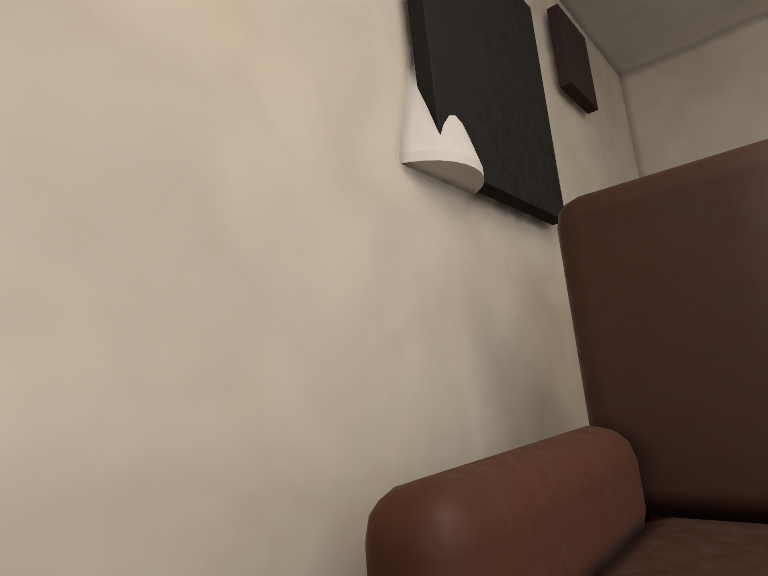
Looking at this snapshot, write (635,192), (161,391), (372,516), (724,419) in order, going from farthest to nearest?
(635,192) > (724,419) > (161,391) > (372,516)

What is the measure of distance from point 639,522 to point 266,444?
2.580 feet

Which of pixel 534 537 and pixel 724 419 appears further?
pixel 724 419

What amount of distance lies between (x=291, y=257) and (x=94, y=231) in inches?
14.91

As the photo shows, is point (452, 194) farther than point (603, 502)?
Yes

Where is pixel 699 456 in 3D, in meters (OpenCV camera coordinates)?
(0.665, 0.355, 1.112)

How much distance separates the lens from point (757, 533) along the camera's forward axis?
38.62 inches

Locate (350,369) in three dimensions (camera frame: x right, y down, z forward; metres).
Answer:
(-0.073, 0.177, 1.144)

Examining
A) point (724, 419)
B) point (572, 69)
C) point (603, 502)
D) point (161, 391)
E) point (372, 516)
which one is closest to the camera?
point (372, 516)

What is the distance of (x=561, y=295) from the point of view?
2.170 meters

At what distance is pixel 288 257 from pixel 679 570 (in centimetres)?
87.0

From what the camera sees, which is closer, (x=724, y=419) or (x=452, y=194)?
(x=724, y=419)

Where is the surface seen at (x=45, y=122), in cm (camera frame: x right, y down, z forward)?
(-49.0, -24.0, 76.4)

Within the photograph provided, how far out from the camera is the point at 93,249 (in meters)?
0.780

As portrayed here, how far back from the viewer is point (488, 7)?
77.09 inches

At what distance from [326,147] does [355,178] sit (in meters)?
0.106

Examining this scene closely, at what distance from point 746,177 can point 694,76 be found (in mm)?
3059

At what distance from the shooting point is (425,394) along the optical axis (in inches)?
52.42

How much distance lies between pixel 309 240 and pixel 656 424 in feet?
2.837

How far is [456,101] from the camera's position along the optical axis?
160.6 cm

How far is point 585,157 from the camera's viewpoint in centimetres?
282.4

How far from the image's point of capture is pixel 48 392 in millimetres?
700

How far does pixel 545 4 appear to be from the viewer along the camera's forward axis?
2.811 metres
